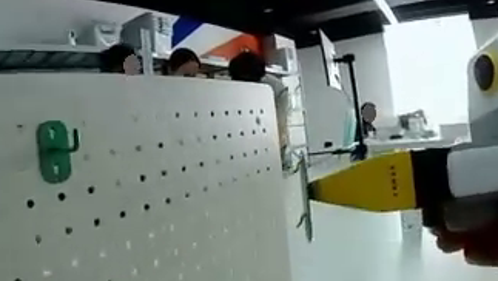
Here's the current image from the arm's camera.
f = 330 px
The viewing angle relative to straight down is 88 degrees.
